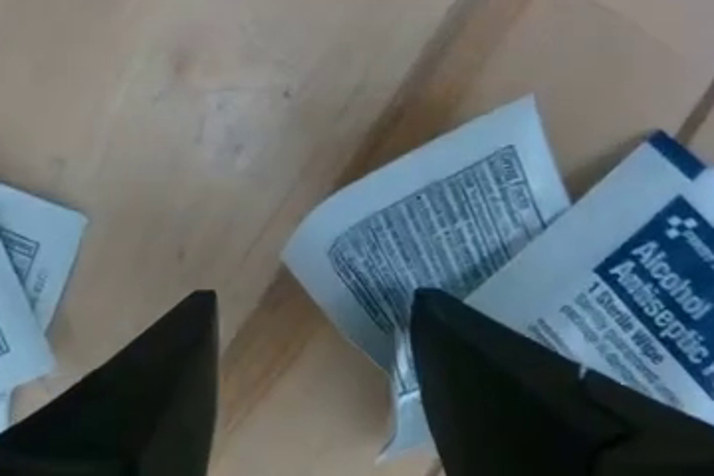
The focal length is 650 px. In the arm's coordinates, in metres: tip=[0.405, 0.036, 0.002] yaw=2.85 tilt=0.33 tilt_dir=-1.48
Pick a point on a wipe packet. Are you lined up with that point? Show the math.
Wipe packet: pixel (661, 288)
Where the gripper would land: (330, 323)
Offset right in the image ≈ 0.056 m
Offset up in the image ≈ 0.006 m
Image right, in the arm's axes = (cos(yaw), sin(yaw)) = (cos(2.85), sin(2.85)) = (-0.958, 0.287)
Image up, in the arm's axes = (-sin(yaw), cos(yaw)) = (-0.287, -0.958)
Move = offset right × image right + offset up × image up = 0.056 × (-0.958, 0.287) + 0.006 × (-0.287, -0.958) = (-0.055, 0.010) m
Target = tip + move = (0.405, 0.036) + (-0.055, 0.010) = (0.350, 0.046) m
Length of the move = √((-0.055)² + 0.010²) = 0.056 m
Lined up (within 0.02 m)? 0.056 ≥ 0.02, so no
